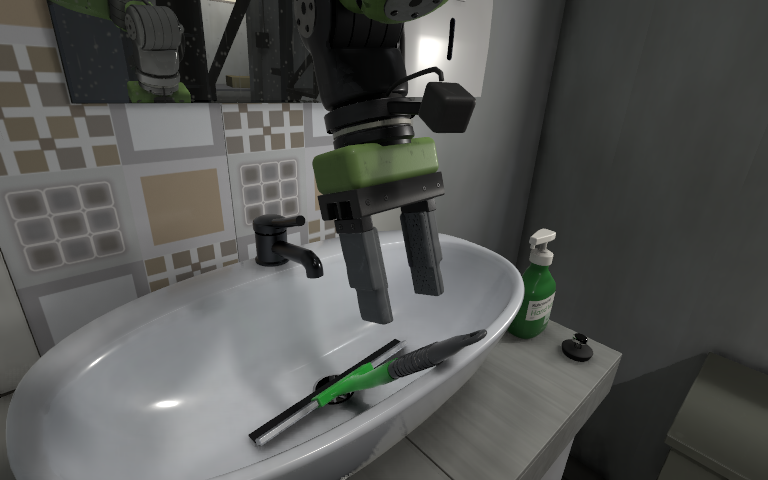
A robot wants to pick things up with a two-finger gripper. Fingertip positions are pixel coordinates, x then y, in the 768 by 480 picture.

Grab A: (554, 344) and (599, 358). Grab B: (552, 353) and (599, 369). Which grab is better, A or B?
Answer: A

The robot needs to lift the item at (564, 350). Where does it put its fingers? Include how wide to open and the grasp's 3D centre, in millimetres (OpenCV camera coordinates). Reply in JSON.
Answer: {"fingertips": [[554, 343], [600, 359]], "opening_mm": 61, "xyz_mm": [277, 159, 561]}

